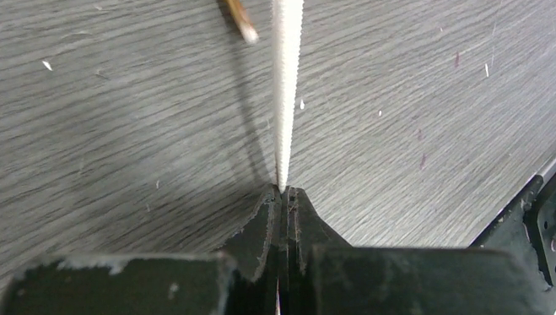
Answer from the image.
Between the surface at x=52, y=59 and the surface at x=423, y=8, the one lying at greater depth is the surface at x=423, y=8.
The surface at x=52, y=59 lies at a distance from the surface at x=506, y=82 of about 10.9 inches.
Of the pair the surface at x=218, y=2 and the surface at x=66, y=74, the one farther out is the surface at x=218, y=2.
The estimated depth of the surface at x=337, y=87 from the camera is 6.8 inches.
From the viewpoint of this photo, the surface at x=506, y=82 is 10.1 inches away.
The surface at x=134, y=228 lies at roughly 5.0 inches from the camera.
